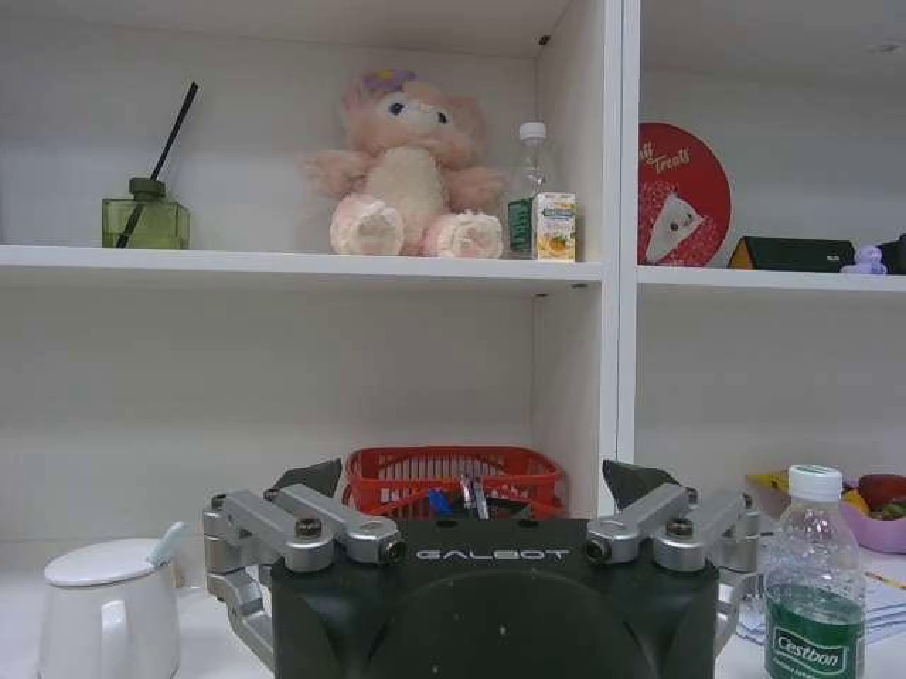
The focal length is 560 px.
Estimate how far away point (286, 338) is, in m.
0.728
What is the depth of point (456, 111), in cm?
69.1
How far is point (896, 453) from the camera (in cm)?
86.3
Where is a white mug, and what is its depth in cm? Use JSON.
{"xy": [111, 623], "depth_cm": 35.9}
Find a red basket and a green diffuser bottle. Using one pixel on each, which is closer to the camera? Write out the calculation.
Red basket: at (385, 467), depth ≈ 73.9 cm
Green diffuser bottle: at (152, 222), depth ≈ 67.2 cm
Comparison: 67.2 < 73.9
Answer: green diffuser bottle
